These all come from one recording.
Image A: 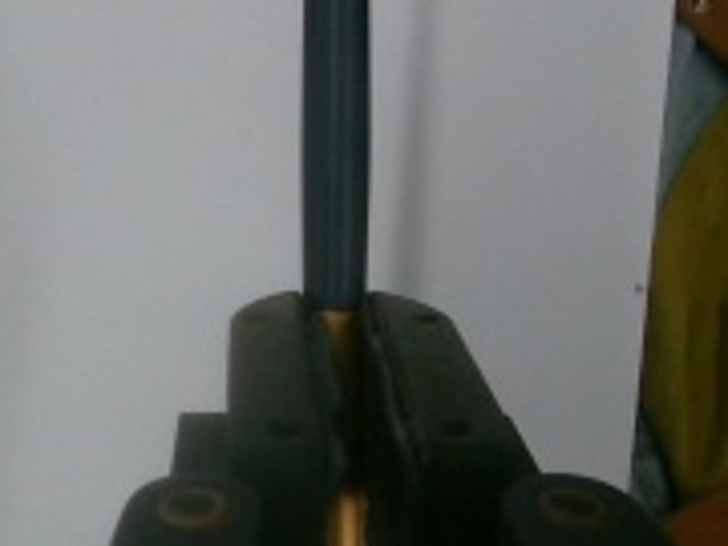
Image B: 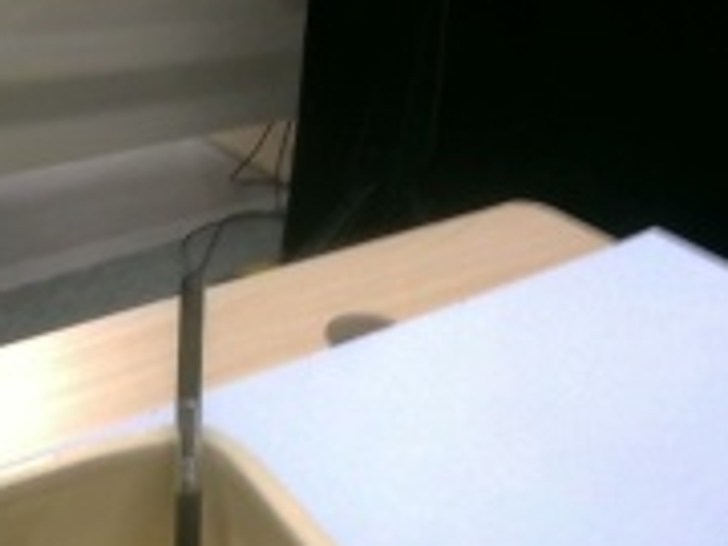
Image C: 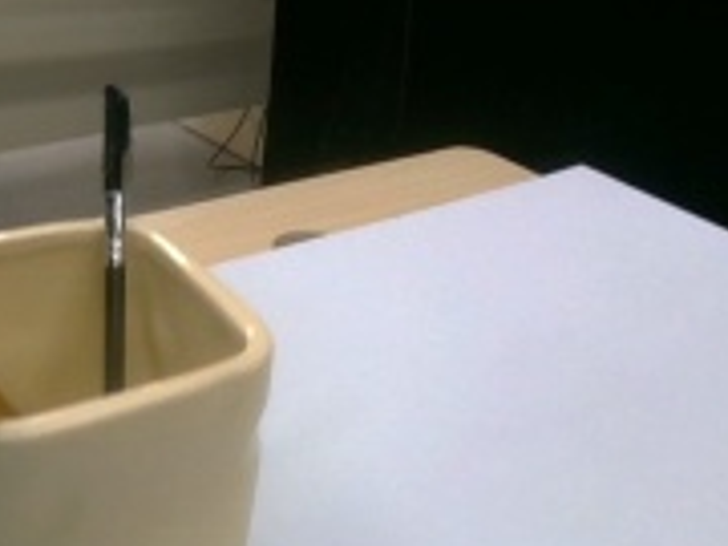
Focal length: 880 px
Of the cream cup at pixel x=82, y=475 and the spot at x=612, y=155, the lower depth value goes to the cream cup at pixel x=82, y=475.
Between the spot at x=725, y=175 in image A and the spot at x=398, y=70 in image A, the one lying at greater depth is the spot at x=725, y=175 in image A.
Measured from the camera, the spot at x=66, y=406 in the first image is 20.9 centimeters away.
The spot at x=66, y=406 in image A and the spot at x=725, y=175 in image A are 24.6 centimeters apart.
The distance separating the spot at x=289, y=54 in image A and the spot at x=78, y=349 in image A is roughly 9.9 centimeters.
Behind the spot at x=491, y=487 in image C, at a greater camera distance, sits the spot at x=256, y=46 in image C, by 154.3 centimeters.
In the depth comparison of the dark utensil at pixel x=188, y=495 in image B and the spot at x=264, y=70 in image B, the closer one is the dark utensil at pixel x=188, y=495 in image B.
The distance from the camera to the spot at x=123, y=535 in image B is 20.1 centimeters.
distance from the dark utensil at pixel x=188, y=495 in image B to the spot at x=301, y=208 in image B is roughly 133.8 centimeters
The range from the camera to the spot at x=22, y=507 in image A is 20.1 centimeters.
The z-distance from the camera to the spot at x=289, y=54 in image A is 24.4 centimeters.
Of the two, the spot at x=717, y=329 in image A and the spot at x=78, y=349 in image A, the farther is the spot at x=717, y=329 in image A.
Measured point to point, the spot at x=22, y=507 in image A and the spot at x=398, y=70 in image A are 15.3 centimeters apart.
